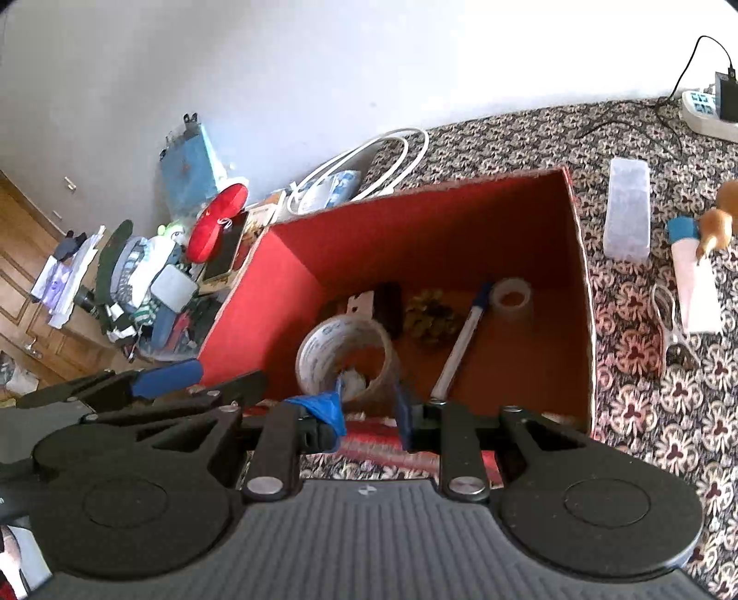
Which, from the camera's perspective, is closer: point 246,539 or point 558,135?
point 246,539

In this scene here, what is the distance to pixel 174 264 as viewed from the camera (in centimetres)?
71.2

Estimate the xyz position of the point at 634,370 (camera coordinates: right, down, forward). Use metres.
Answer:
(0.219, 0.055, 0.219)

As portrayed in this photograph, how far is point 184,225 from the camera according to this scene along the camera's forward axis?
809 millimetres

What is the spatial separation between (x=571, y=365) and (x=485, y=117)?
478 millimetres

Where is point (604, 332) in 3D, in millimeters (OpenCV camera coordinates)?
(206, 25, 251)

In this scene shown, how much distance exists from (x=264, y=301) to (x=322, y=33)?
19.29 inches

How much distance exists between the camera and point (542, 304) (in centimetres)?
29.3

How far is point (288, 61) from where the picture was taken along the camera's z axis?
1.731 ft

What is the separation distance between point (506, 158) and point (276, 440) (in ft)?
1.58

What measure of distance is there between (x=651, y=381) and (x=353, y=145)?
0.66 metres

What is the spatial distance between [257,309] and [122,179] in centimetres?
102.1

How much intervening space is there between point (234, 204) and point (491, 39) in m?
0.59

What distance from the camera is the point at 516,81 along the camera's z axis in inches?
18.16

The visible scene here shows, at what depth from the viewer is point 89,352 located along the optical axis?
0.80 m

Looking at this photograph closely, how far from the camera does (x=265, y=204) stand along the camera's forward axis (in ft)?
2.25

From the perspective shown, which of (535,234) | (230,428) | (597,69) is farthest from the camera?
(597,69)

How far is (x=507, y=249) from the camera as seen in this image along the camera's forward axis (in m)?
0.30

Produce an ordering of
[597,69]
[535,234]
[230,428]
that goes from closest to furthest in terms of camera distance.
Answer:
[230,428] → [535,234] → [597,69]

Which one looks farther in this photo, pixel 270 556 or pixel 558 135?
pixel 558 135

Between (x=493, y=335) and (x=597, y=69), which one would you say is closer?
(x=493, y=335)

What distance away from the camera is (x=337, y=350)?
0.32m

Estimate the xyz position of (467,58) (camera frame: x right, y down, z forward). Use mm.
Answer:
(167, -409, 455)
